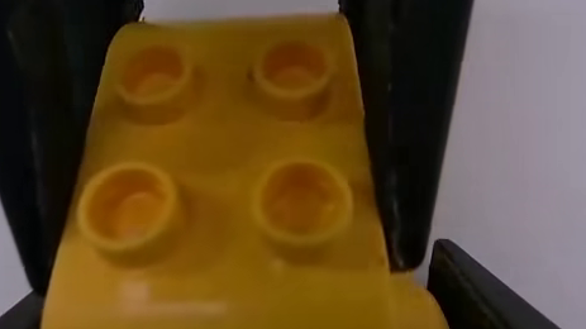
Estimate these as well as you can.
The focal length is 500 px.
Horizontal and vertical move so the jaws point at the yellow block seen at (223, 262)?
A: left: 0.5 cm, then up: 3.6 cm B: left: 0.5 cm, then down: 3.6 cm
A: left: 0.5 cm, then up: 3.6 cm

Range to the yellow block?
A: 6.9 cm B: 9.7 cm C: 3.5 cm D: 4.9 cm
D: 4.9 cm

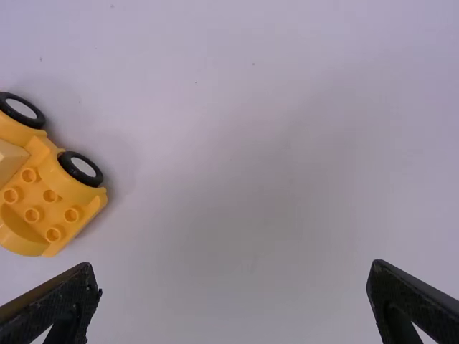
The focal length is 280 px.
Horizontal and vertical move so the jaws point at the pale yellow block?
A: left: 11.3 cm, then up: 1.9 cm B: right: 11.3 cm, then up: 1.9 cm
A: left: 11.3 cm, then up: 1.9 cm

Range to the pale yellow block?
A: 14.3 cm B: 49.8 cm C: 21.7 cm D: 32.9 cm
A: 14.3 cm

